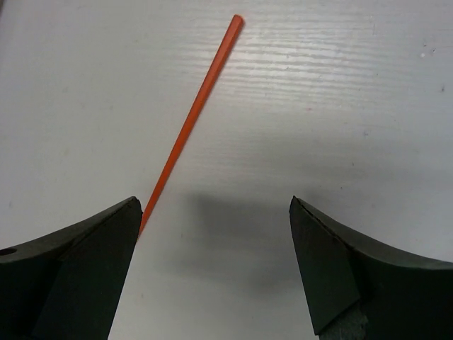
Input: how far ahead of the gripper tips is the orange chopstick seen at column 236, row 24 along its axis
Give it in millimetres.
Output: About 102mm, forward only.
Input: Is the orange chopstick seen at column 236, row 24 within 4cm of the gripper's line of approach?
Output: nope
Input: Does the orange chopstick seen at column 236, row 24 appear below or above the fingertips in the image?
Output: The orange chopstick seen at column 236, row 24 appears above the fingertips in the image.
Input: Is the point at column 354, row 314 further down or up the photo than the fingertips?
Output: In the photo, the point at column 354, row 314 appears further down.
